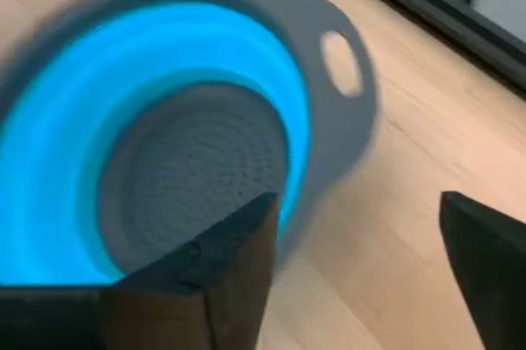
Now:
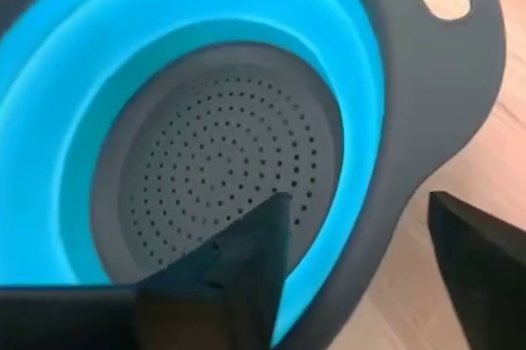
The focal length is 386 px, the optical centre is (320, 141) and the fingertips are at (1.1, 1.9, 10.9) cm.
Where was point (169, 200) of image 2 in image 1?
[161, 204]
